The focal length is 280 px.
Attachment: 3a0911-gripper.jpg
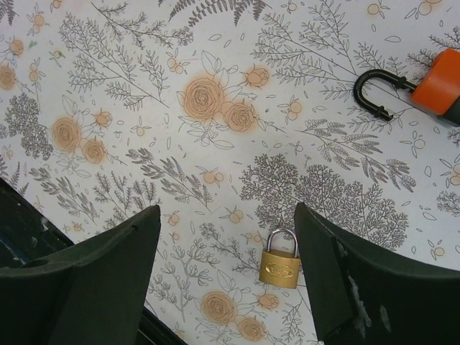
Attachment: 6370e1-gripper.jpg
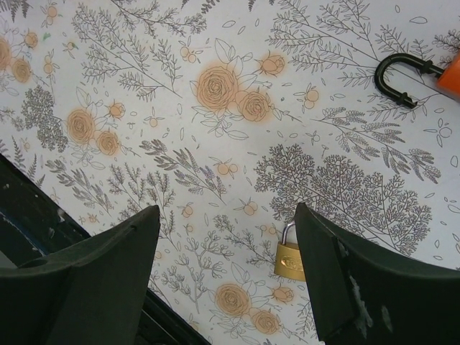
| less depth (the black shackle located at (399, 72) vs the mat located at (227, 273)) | the black shackle |
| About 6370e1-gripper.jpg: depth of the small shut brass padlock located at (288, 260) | 26cm |
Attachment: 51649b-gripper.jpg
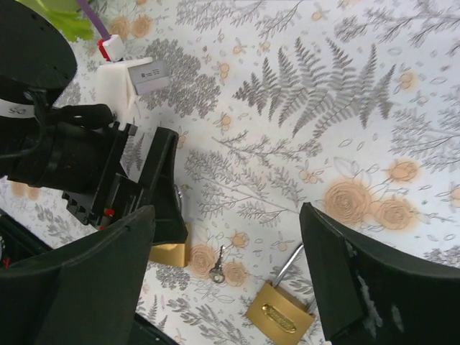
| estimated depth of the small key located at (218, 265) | 32cm |
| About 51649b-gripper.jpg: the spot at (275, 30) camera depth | 30cm |
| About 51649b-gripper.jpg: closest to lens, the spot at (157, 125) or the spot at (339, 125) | the spot at (339, 125) |
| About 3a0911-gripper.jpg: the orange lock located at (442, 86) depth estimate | 20cm |
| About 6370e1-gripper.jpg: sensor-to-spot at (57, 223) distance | 36cm |
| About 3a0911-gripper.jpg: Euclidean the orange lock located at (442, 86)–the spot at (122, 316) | 25cm |
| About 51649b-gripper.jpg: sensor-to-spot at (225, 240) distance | 32cm |
